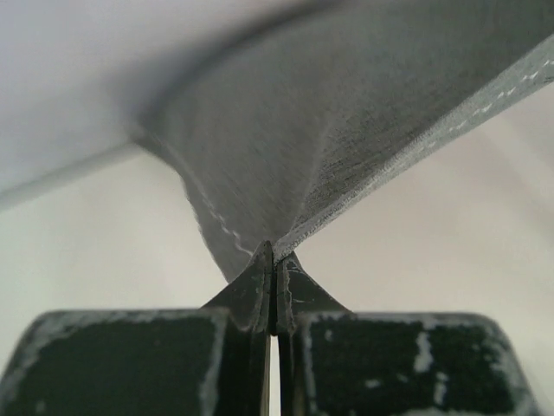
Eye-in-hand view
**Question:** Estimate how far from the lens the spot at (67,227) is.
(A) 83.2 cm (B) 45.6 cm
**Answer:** B

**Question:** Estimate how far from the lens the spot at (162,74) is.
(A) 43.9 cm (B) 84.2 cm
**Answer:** A

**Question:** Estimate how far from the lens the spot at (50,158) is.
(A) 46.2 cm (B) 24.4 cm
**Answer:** A

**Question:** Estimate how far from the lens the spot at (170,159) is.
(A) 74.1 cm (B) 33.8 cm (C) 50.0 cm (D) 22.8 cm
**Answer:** C

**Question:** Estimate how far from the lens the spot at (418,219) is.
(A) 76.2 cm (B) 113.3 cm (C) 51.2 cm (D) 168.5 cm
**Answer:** C

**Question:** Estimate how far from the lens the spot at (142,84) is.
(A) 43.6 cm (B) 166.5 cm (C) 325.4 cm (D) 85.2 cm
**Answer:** A

